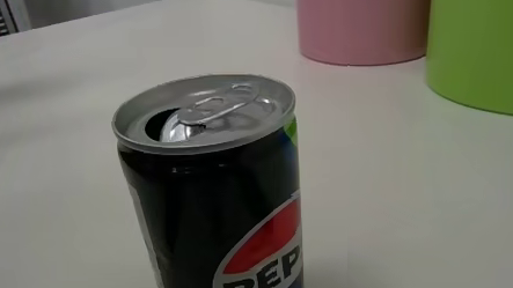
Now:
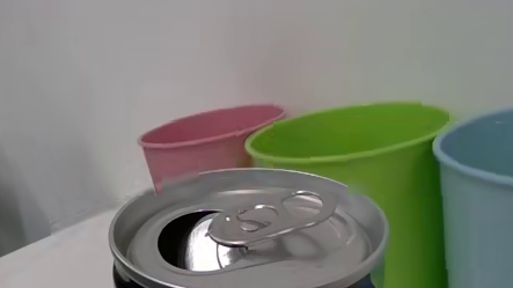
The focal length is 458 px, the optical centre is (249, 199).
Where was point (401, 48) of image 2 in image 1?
out of view
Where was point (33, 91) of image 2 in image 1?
out of view
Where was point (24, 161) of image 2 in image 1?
out of view
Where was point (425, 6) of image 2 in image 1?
out of view
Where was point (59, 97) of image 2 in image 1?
out of view
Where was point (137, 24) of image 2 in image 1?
out of view
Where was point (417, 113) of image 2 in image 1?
out of view
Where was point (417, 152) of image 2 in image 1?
out of view
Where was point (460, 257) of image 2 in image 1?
out of view
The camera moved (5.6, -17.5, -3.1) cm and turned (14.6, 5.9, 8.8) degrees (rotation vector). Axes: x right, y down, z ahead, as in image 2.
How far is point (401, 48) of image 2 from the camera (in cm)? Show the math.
Match in image 1: out of view, so can't triangulate
Depth ≈ 40.7 cm
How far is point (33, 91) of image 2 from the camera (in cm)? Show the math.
Match in image 1: out of view, so can't triangulate
Depth ≈ 108.2 cm
